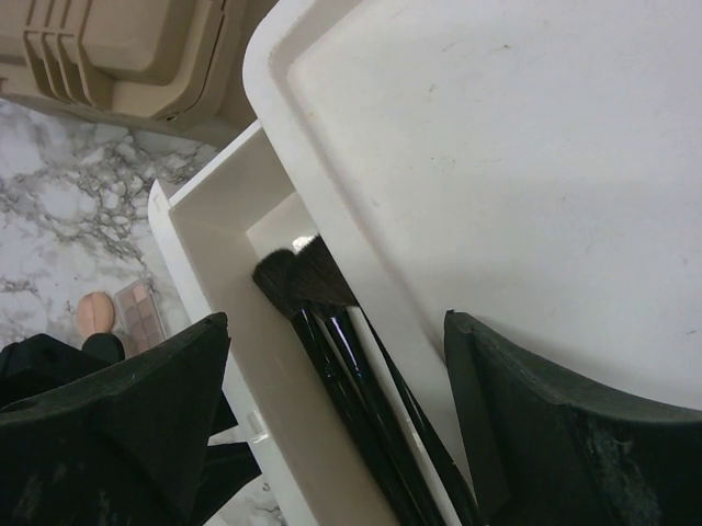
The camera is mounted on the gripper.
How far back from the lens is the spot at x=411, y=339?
Approximately 14.9 cm

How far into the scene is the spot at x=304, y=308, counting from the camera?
Approximately 24.6 cm

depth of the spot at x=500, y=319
Approximately 14.7 cm

